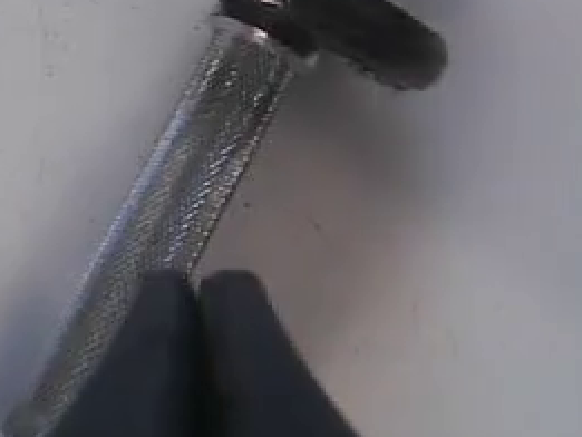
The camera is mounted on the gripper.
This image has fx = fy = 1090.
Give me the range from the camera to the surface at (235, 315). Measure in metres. 0.105 m.
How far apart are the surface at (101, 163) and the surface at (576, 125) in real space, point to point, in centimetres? About 13.9 cm.
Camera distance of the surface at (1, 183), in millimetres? Its depth is about 316 mm.
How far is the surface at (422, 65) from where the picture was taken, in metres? Close to 0.270 m.
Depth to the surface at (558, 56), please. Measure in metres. About 0.332 m from the camera.
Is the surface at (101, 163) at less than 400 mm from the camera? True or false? true
